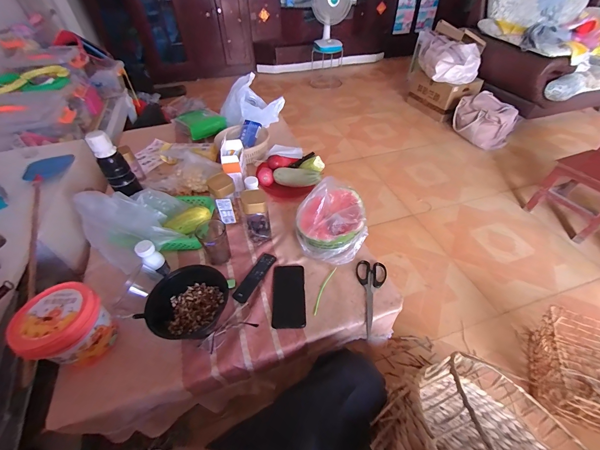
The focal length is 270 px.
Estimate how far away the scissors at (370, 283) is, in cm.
64.3
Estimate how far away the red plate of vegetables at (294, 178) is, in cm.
91.0
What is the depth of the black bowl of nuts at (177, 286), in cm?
60.2
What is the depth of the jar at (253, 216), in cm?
74.7
